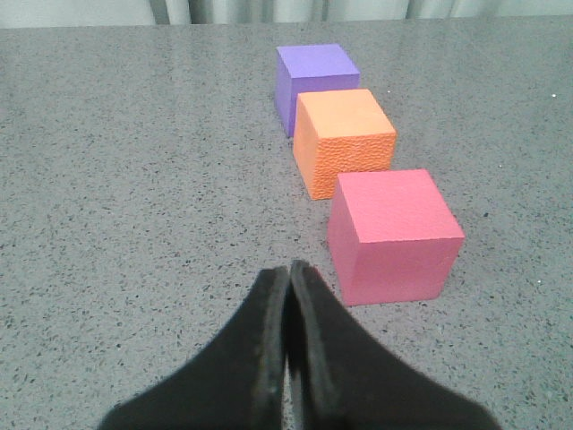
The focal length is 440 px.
the surface at (269, 193) camera distance: 34.7 cm
distance from camera to the surface at (521, 360): 25.2 cm
camera-nearest of the surface at (421, 67) and the surface at (50, 159): The surface at (50, 159)
depth to the surface at (21, 68): 47.6 cm
the surface at (558, 353) camera distance: 25.6 cm
depth of the surface at (127, 311): 26.3 cm
real distance the surface at (421, 67) to the surface at (558, 353): 36.2 cm
